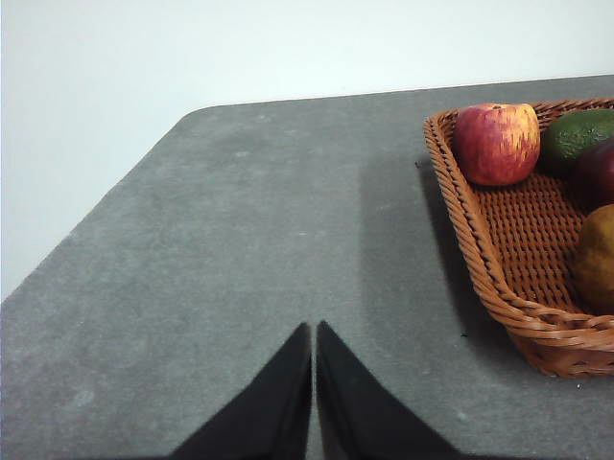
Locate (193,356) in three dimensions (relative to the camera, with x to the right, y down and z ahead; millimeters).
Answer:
(-75, 78, 271)

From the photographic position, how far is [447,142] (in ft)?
1.292

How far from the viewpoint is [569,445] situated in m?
0.204

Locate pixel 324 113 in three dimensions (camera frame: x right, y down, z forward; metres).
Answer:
(0.016, -0.177, 0.657)

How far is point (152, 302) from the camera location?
1.041 ft

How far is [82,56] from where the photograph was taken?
0.709 metres

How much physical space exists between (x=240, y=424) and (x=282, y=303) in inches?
9.03

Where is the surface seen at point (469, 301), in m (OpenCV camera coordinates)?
(0.102, 0.047, 0.287)

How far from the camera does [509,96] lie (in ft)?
2.051

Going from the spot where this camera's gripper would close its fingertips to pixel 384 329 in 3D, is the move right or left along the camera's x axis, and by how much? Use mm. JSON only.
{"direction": "right", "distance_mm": 43}

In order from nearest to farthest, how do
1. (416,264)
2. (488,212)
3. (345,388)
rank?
(345,388)
(416,264)
(488,212)

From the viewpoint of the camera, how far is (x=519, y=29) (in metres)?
0.642

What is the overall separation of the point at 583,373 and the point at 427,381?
78 millimetres

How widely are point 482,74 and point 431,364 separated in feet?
1.864

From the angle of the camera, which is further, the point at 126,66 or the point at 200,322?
the point at 126,66

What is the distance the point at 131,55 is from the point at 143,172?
29.2 centimetres

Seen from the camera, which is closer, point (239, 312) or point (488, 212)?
point (239, 312)

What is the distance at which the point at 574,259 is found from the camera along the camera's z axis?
0.274 m

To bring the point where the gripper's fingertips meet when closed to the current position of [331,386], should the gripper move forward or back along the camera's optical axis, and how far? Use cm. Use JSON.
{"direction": "back", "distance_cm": 3.5}

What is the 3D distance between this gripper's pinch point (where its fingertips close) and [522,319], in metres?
0.118

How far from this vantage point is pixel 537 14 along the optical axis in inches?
24.81

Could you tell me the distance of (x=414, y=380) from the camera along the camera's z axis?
0.241 meters

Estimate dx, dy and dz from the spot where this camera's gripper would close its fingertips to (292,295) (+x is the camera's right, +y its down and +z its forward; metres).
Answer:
(-0.017, 0.017, 0.186)

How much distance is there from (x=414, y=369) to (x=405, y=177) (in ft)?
0.787

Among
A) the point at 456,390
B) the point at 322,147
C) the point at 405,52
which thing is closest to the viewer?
the point at 456,390

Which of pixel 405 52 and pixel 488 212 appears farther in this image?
pixel 405 52
